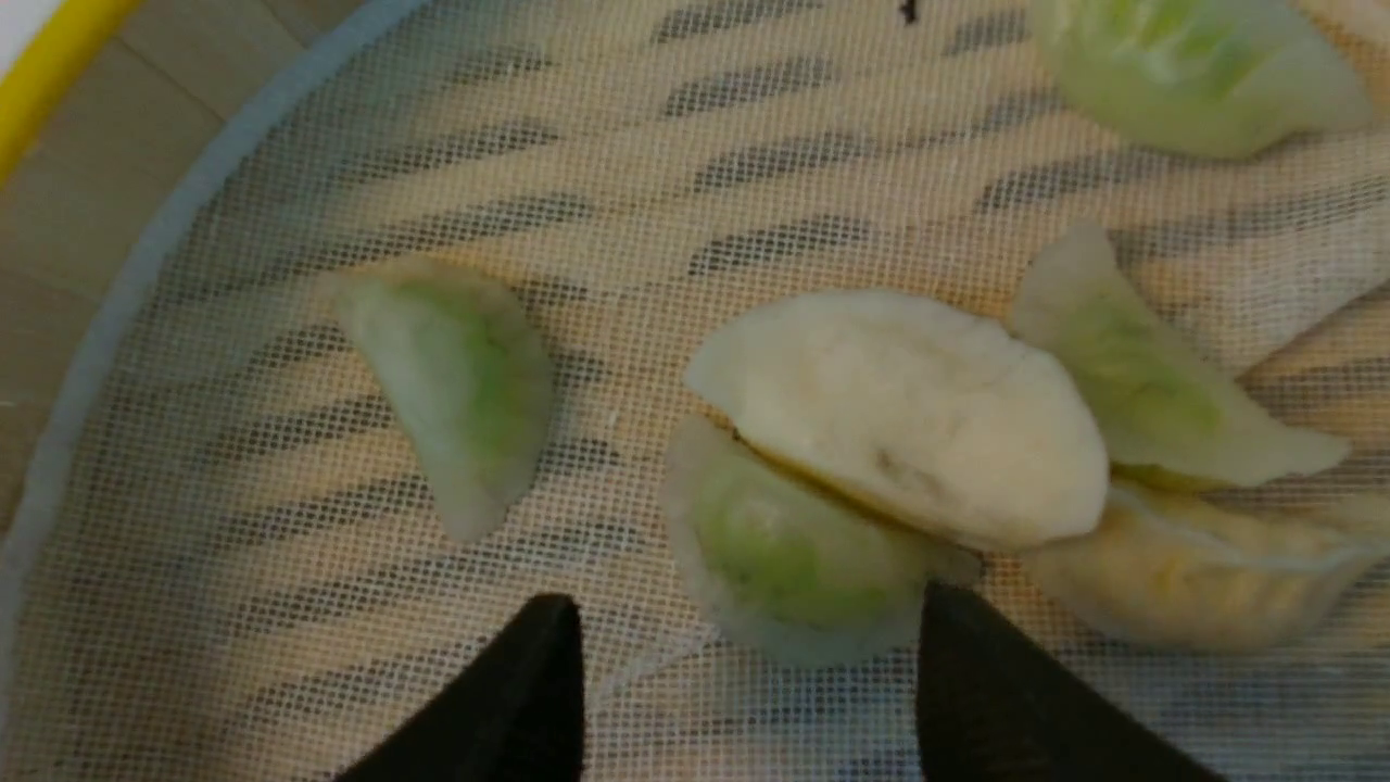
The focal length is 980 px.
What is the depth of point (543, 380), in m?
0.15
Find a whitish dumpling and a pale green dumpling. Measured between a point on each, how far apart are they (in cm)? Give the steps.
Whitish dumpling: pixel (912, 417), depth ≈ 13.0 cm
Pale green dumpling: pixel (782, 554), depth ≈ 13.4 cm
Gap across the image ≈ 2.5 cm
Depth gap = 13.4 - 13.0 = 0.4 cm
Total distance = sqrt(gap across the image^2 + depth gap^2) = sqrt(2.5^2 + 0.4^2) = 2.5 cm
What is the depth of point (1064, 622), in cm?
14.2
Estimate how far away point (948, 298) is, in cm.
15.0
